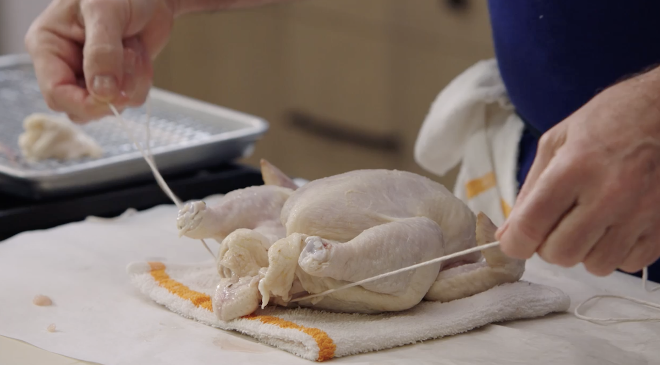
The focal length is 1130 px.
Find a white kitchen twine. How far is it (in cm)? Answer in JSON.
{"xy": [151, 161], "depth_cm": 96.6}
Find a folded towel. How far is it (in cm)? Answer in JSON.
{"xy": [342, 328], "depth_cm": 80.0}
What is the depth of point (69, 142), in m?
1.151
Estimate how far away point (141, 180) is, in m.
1.131
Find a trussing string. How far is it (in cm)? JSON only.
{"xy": [401, 270], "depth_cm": 79.8}
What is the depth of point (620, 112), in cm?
70.8
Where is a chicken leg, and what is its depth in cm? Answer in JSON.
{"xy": [377, 254], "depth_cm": 80.2}
